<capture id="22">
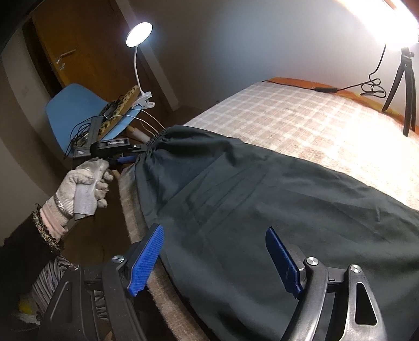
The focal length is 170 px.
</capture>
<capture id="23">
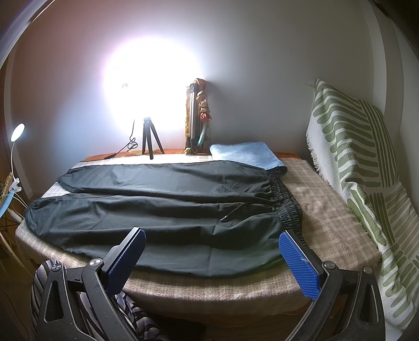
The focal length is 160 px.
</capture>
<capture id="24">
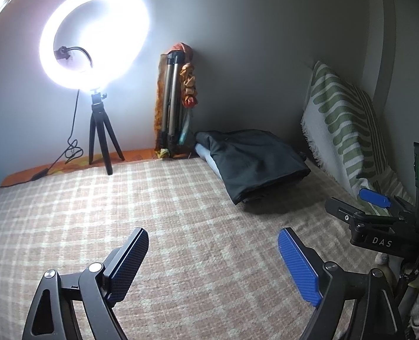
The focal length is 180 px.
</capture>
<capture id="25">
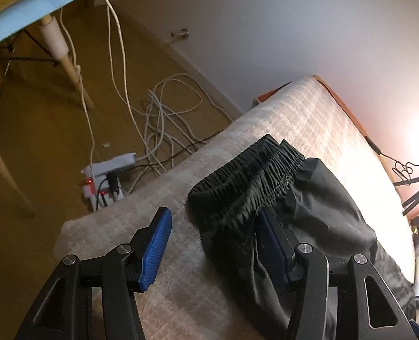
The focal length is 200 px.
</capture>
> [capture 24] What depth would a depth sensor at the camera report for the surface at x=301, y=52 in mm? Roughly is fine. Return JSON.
{"value_mm": 486}
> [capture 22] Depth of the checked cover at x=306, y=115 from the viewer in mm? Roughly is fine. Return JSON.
{"value_mm": 287}
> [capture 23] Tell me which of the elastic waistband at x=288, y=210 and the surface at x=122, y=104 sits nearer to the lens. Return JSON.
{"value": "elastic waistband at x=288, y=210"}
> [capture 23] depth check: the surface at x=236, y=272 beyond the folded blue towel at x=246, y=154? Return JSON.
{"value": false}
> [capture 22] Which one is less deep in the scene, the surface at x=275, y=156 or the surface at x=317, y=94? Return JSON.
{"value": "surface at x=275, y=156"}
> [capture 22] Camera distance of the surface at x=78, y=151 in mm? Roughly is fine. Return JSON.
{"value_mm": 199}
